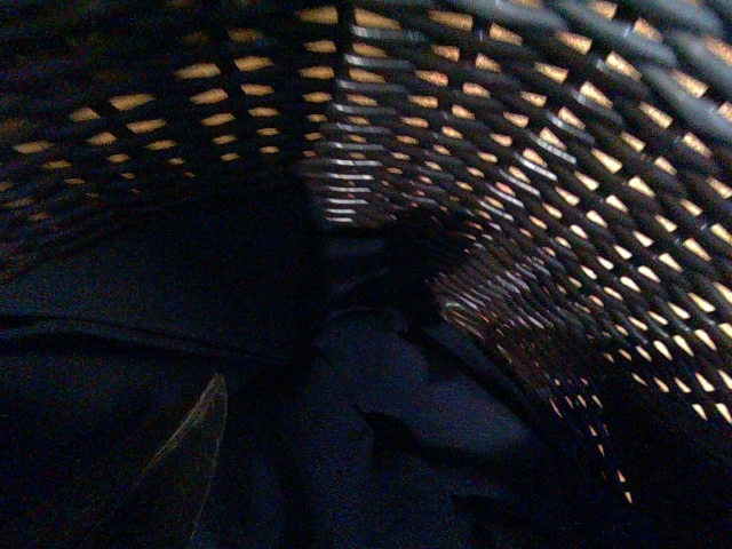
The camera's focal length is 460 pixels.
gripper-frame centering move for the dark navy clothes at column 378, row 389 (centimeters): left by 0.3 / down by 6.2
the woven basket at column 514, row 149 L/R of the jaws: right
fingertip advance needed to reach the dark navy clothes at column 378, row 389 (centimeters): 6.3
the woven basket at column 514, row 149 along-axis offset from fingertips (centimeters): 5.6
